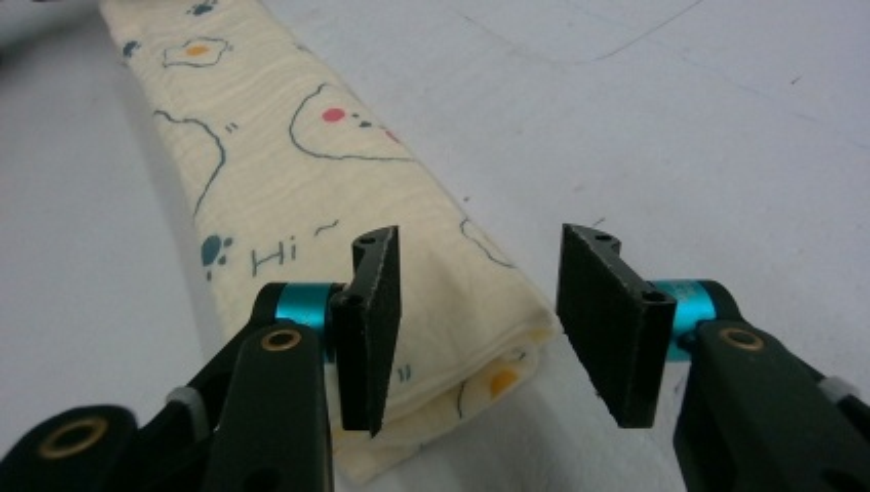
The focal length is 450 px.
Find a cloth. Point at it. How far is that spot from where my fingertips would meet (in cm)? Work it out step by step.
Where the fingertips would meet: pixel (469, 271), depth ≈ 11.2 cm
Cloth: pixel (300, 175), depth ≈ 14.3 cm
Ahead = object depth − fingertip depth = 14.3 − 11.2 = 3.1 cm
Right of the fingertips ≈ -5.2 cm
Down from the fingertips ≈ -2.9 cm
Total distance = √(ahead² + right² + down²) = √(3.1² + (-5.2)² + (-2.9)²) = 6.7 cm
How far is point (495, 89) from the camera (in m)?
0.181
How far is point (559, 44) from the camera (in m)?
0.187
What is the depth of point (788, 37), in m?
0.160
